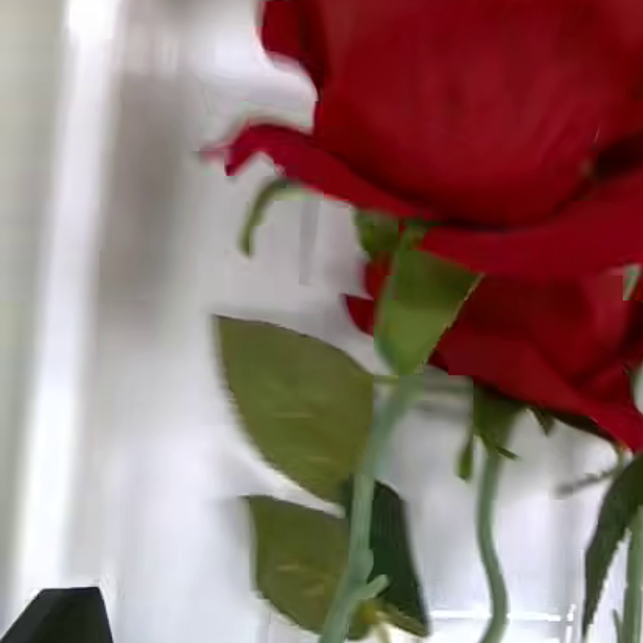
In image coordinates where x increases rightward, what sign, positive or negative, does the horizontal displacement from the red rose bloom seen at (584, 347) to the serrated green leaf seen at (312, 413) have?
negative

Seen from behind a backlit sign showing this photo, does the serrated green leaf appear to the right or left of the red rose bloom?
right

